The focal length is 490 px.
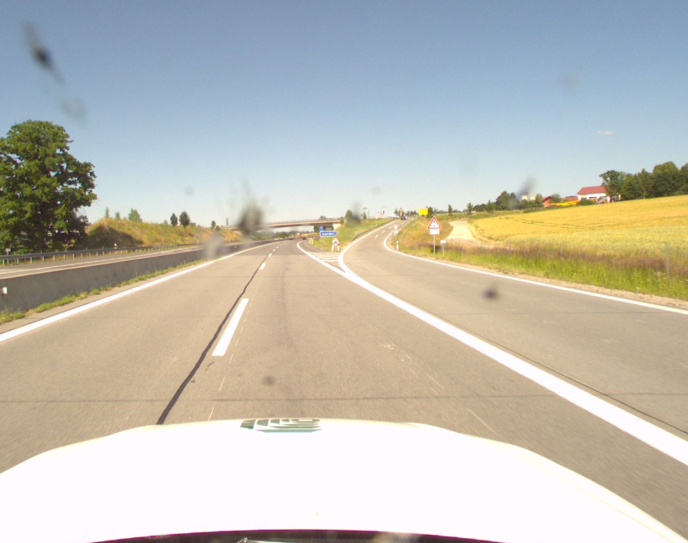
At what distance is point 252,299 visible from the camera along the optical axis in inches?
466

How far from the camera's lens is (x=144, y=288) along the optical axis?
569 inches

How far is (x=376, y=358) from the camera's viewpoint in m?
6.26

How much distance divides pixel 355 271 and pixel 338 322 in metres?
13.2

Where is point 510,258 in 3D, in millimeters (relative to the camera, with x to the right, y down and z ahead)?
(8141, -734, 26029)

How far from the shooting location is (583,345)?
23.8 feet

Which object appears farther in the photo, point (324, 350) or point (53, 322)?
point (53, 322)

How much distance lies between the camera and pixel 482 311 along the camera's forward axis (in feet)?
33.7

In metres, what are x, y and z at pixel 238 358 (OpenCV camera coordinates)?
(-1.36, 1.07, 6.08)

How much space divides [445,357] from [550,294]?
782 centimetres

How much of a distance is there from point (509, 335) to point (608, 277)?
11.3 metres

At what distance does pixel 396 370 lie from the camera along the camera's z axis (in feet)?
18.7

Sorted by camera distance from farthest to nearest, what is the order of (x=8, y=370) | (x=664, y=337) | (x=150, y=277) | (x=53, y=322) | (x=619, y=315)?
(x=150, y=277) > (x=619, y=315) > (x=53, y=322) > (x=664, y=337) > (x=8, y=370)

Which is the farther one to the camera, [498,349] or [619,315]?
[619,315]

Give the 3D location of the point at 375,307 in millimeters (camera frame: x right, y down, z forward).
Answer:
(583, 736, 10770)

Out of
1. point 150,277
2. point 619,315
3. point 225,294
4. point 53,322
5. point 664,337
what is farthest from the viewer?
point 150,277

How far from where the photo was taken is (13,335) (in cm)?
728

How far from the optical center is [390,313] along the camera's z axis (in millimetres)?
9961

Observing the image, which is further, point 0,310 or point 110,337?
point 0,310

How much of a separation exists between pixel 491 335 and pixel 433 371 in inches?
96.6

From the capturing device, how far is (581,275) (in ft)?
62.8

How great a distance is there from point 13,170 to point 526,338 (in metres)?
65.4

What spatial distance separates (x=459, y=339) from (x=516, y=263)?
1844 cm
